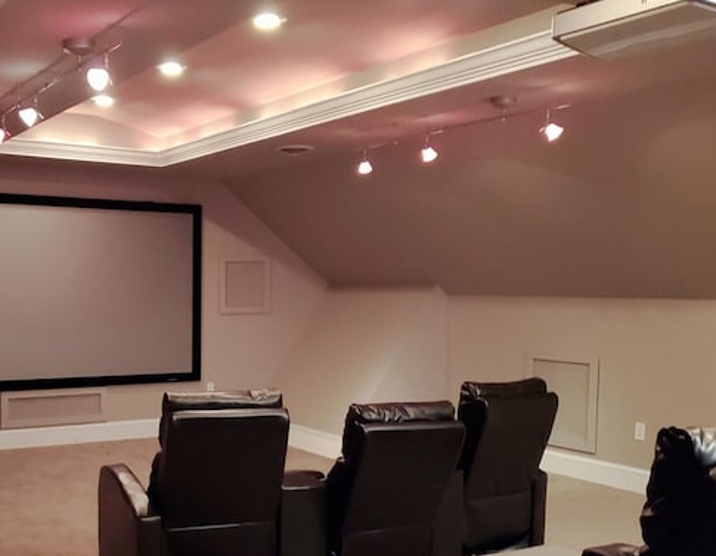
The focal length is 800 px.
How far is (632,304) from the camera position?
5.86 metres

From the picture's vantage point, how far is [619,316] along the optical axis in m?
5.95

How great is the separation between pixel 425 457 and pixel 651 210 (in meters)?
2.55

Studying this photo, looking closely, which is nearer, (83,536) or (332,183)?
(83,536)

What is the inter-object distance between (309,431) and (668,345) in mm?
3385

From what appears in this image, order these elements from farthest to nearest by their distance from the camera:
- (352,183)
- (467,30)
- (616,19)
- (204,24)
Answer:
(352,183) > (467,30) > (204,24) > (616,19)

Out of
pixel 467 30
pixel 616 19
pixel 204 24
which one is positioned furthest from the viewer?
pixel 467 30

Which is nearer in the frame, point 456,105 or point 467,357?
point 456,105

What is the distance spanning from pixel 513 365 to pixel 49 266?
4.20m

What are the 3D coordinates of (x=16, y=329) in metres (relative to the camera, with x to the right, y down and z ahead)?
(-3.03, 0.46, 7.00)

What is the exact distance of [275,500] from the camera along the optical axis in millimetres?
3331

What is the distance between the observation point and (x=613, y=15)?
7.99 ft

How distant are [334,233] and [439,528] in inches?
165

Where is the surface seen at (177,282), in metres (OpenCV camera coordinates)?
(-1.76, 0.04, 7.77)

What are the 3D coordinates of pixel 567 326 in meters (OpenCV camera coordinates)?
(1.64, 0.38, 6.31)

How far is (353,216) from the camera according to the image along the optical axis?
7.07m

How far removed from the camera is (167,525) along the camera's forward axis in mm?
3194

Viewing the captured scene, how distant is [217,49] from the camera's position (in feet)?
15.2

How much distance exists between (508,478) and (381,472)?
973mm

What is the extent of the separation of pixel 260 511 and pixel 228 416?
51cm

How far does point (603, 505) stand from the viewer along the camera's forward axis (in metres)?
5.35

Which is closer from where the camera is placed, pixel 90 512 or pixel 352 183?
pixel 90 512

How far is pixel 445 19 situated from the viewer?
4.02m
